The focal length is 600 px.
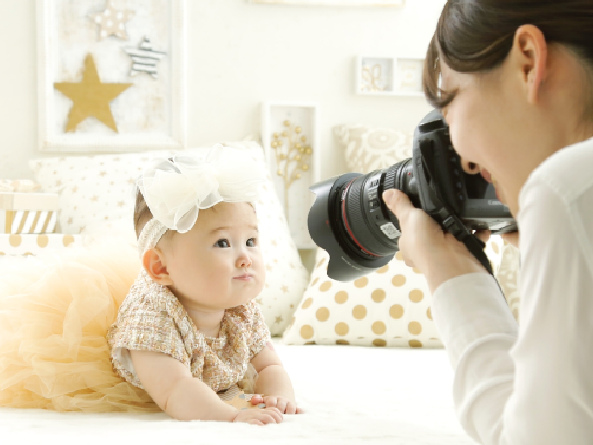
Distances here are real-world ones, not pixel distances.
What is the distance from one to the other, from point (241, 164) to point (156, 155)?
38.9 inches

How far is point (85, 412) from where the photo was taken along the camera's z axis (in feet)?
3.22

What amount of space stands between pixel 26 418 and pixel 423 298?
1.06 meters

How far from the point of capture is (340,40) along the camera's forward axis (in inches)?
88.2

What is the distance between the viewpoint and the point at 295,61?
2.22 metres

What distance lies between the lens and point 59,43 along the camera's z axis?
83.3 inches

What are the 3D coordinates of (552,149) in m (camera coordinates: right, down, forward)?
(0.23, -0.07, 0.54)

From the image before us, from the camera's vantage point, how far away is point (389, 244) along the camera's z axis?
34.9 inches

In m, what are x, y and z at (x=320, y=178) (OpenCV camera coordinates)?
(0.09, -0.16, 2.24)

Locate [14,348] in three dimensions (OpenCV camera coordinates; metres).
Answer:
(-0.49, 0.22, 1.04)

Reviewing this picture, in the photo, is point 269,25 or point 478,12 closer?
point 478,12

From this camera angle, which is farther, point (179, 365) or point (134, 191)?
point (134, 191)

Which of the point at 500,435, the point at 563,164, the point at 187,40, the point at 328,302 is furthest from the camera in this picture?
the point at 187,40

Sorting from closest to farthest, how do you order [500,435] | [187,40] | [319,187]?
[500,435], [319,187], [187,40]

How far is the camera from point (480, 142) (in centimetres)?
57

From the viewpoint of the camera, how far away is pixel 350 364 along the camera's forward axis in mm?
1351

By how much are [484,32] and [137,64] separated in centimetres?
180

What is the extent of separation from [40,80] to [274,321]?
3.89ft

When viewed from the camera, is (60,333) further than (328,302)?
No

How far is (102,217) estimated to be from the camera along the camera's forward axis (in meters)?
1.82

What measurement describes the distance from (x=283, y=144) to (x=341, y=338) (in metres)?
0.85

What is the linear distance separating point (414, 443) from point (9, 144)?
74.1 inches

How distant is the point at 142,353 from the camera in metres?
0.96
